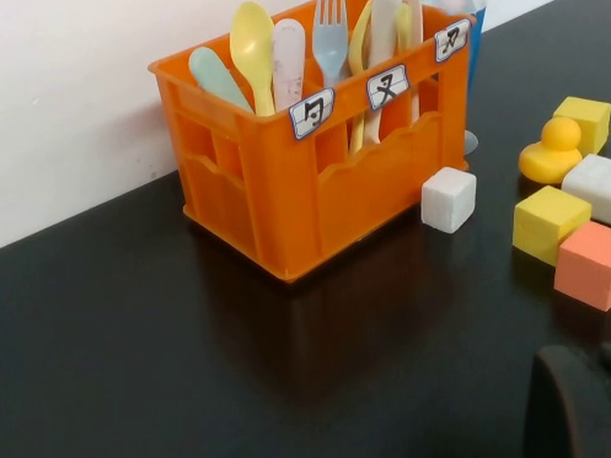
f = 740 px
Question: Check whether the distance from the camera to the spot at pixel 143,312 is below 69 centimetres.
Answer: yes

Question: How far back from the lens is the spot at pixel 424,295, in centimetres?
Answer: 49.9 centimetres

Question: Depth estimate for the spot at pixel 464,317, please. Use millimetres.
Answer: 478 millimetres

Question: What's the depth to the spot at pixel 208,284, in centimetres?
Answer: 53.3 centimetres

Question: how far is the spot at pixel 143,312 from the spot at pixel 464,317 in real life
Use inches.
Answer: 8.5 inches

